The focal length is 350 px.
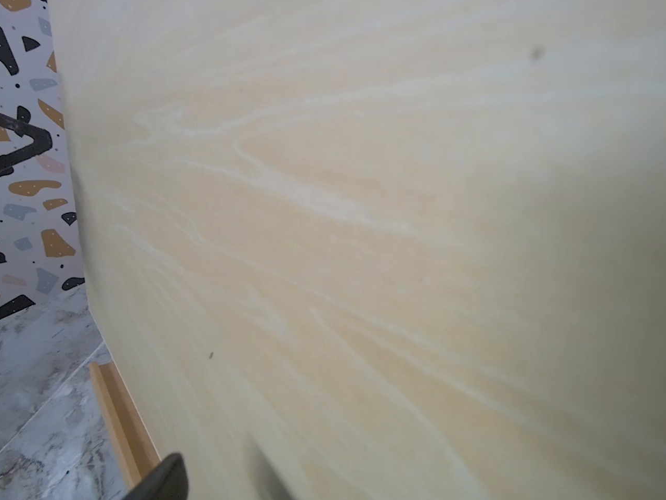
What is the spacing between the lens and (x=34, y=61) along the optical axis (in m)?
0.540

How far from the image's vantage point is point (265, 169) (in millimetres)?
74

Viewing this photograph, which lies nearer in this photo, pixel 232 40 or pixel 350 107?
pixel 350 107

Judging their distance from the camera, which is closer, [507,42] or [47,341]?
[507,42]

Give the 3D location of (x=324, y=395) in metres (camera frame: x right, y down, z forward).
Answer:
(-0.002, 0.027, 0.068)

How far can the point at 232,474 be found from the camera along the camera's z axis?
114 millimetres

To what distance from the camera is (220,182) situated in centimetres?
9.2

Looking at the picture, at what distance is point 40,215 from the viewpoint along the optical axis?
23.46 inches

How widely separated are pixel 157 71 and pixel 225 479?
13.2 centimetres

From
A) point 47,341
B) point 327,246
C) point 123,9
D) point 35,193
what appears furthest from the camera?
point 35,193

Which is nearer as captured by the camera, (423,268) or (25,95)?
(423,268)

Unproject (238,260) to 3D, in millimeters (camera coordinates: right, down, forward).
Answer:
(-24, 3, 90)

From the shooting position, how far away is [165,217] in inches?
5.26

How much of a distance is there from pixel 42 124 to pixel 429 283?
72.0 cm

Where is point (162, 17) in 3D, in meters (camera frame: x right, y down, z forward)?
(-0.051, -0.065, 0.111)

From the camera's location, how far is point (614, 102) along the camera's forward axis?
3.3 centimetres

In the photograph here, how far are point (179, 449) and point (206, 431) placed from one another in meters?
0.053

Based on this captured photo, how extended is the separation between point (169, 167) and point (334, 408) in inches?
3.78

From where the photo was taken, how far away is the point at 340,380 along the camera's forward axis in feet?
0.207

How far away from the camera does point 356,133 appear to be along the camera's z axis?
0.175 feet

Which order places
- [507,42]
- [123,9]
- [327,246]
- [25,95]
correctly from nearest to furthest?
[507,42], [327,246], [123,9], [25,95]

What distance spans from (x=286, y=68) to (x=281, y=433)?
0.244 ft
